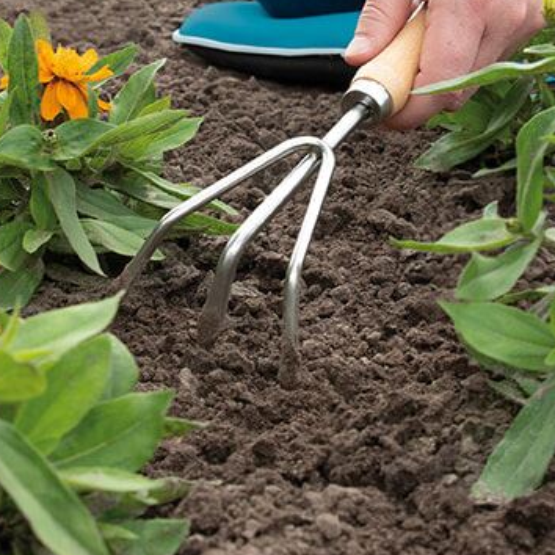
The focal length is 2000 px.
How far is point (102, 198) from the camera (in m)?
0.878
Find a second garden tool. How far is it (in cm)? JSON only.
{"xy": [322, 160], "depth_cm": 81.4}
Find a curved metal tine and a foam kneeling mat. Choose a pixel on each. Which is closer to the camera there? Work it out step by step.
Curved metal tine: pixel (298, 267), depth ≈ 78.3 cm
Foam kneeling mat: pixel (270, 43), depth ≈ 111.9 cm
Comparison: 78.3 < 111.9
Closer: curved metal tine
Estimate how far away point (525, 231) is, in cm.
74.2
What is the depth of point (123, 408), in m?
0.678
